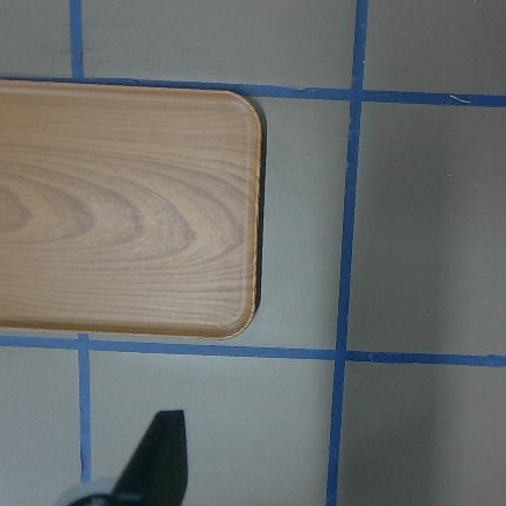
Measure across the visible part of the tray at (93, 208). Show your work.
Physical span ≈ 22.5 cm
Edge pixels: (86, 330), (98, 85)
Span in pixels = sqrt((98 - 86)^2 + (330 - 85)^2) = 245 px
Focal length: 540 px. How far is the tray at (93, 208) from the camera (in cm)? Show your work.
Distance from the camera = focal length * physical span / span in pixels = 540 * 22.5 / 245 = 49.6 cm
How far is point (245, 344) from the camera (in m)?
0.513
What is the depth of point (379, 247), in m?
0.498
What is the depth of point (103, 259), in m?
0.499
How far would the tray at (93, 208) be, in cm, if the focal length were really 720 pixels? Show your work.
Distance from the camera = focal length * physical span / span in pixels = 720 * 22.5 / 245 = 66.1 cm
